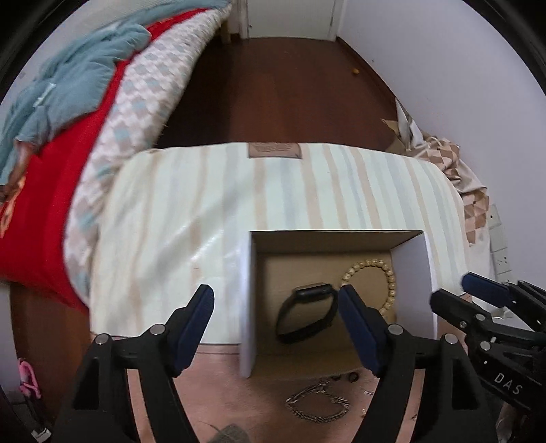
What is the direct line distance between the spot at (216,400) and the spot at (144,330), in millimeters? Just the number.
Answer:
117
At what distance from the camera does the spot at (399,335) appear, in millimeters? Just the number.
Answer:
68
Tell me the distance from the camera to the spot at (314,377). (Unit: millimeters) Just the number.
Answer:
131
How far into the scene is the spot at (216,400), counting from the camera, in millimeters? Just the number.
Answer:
172
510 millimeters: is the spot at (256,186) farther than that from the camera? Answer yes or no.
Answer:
no
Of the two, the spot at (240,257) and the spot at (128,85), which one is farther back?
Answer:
spot at (128,85)
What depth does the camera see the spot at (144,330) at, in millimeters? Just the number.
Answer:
193
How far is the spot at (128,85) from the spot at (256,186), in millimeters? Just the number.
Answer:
446
